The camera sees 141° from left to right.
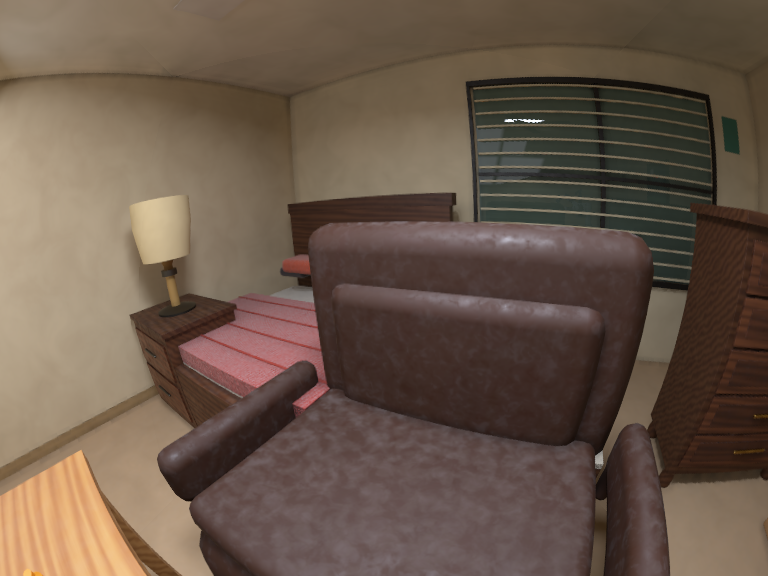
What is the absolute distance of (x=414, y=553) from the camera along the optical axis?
19.71 inches

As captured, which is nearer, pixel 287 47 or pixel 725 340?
pixel 725 340

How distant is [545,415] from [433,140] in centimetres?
242.9

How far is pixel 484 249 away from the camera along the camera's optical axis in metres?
0.764

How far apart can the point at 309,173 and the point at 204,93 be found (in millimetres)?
1470

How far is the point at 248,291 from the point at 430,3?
9.771 ft

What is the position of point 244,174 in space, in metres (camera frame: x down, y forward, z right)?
(-1.134, 2.761, -1.394)

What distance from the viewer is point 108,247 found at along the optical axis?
167.5 centimetres

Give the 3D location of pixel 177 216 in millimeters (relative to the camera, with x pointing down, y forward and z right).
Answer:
(-452, 1638, -1306)

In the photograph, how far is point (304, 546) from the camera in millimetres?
518

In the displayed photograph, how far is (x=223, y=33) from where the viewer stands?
144.5 centimetres

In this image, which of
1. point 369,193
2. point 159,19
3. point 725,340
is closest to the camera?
point 725,340

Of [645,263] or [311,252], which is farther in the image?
[311,252]

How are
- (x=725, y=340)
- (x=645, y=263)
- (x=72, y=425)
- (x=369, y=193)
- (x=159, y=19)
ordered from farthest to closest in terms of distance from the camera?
(x=369, y=193) > (x=72, y=425) > (x=159, y=19) > (x=725, y=340) > (x=645, y=263)

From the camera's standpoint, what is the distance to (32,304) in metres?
1.133

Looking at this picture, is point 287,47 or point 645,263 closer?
point 645,263

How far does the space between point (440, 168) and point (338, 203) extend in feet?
3.140

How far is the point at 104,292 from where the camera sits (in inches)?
65.88

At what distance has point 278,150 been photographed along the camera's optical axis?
310.0 centimetres

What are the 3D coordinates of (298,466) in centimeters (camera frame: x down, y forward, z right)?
(51.3, 77.2, -24.6)

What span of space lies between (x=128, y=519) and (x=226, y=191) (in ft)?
8.975

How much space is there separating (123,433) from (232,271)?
1.805m

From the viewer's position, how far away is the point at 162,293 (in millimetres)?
2142
